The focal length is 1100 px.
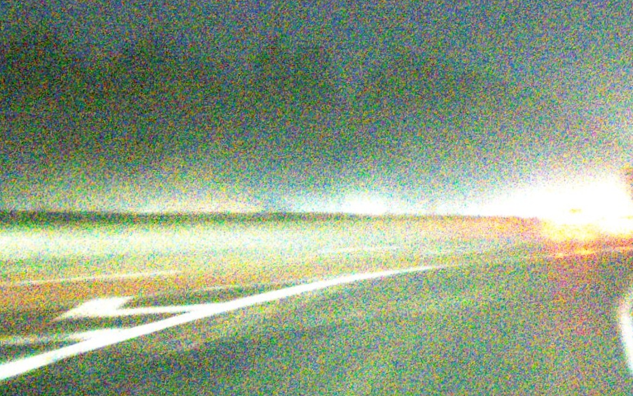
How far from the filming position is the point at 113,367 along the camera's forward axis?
944cm

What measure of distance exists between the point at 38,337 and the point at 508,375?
484cm

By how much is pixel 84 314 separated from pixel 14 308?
166 centimetres

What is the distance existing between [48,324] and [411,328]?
13.6ft

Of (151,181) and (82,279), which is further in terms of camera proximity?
(151,181)

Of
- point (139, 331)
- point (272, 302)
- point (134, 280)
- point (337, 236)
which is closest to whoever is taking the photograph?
point (139, 331)

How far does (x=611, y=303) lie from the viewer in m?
17.3

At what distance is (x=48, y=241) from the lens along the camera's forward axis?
3285cm

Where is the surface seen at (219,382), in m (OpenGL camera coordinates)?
(-0.78, -1.43, -9.14)

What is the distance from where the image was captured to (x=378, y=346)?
1139 cm

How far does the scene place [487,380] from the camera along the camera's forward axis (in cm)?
915

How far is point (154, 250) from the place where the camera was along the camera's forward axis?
36.7 meters

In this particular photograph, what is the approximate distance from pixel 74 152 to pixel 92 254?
41.9m

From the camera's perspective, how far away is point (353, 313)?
47.5ft

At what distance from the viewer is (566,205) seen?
214 ft

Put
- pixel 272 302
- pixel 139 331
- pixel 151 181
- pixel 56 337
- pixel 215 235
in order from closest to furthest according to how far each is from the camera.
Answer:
pixel 56 337 < pixel 139 331 < pixel 272 302 < pixel 215 235 < pixel 151 181

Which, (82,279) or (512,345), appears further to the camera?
(82,279)

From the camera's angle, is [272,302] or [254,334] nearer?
[254,334]

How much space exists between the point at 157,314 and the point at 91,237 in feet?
66.6

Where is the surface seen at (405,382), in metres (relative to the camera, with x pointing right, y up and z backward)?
(0.74, -1.47, -9.18)

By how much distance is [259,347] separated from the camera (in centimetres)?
1095

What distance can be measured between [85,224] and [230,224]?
744 centimetres

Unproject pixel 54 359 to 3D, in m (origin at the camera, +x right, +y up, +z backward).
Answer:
(-2.28, -1.35, -9.95)
